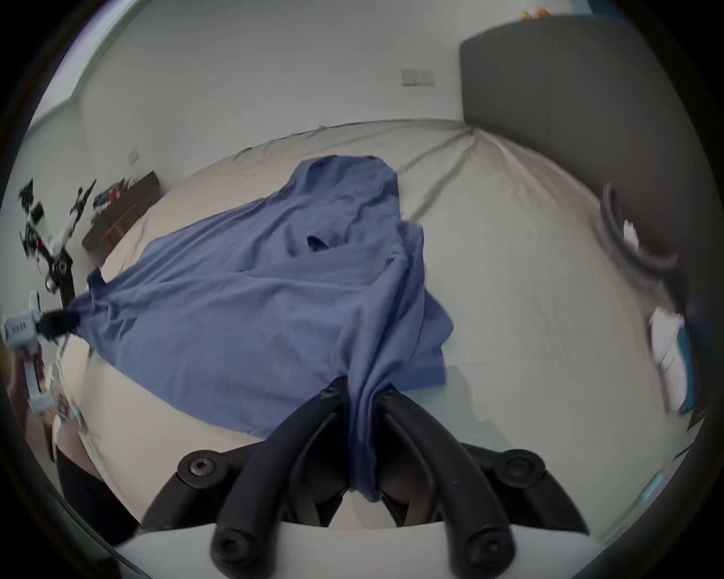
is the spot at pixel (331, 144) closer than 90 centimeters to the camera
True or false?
True

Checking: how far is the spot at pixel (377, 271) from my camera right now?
Relative to the camera, the spot at pixel (377, 271) sits at a depth of 18.6 centimeters.

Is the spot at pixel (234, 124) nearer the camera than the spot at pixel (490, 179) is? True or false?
False

